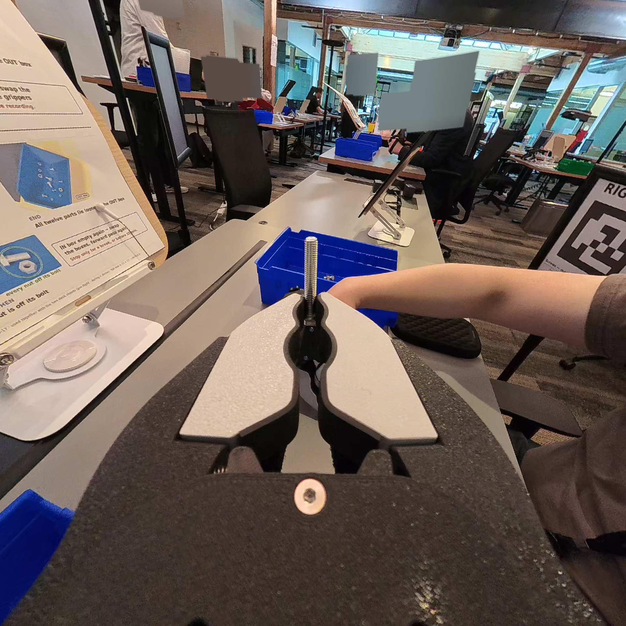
Of the bare forearm at x=456, y=298 and the blue box at x=359, y=260, the more remote from the camera is the blue box.
The Euclidean distance from pixel x=393, y=213 to the white stand at x=134, y=339 measures 103.4 cm.
The camera sees pixel x=274, y=178 at a depth of 430.9 cm.
